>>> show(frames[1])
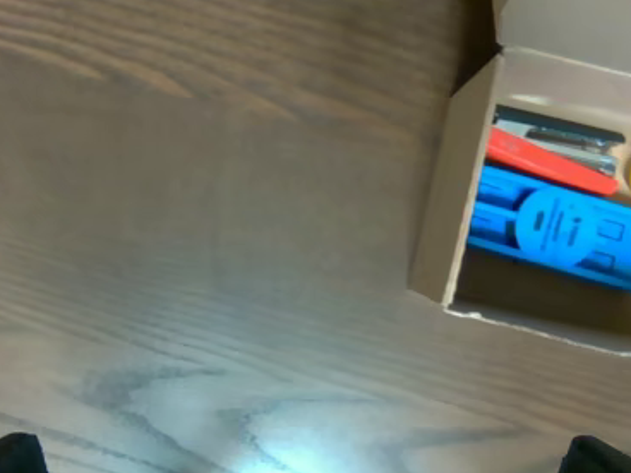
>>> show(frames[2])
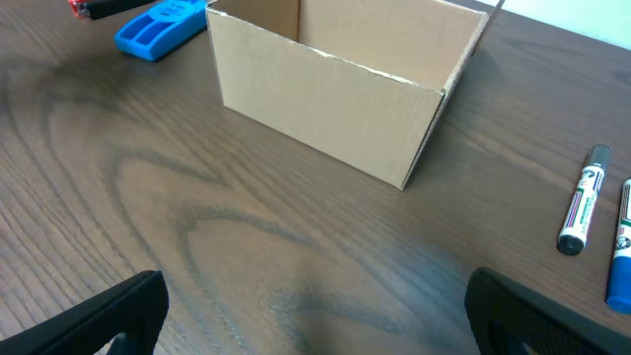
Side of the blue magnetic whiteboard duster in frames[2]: left.
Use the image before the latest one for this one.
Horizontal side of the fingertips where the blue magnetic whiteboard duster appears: right
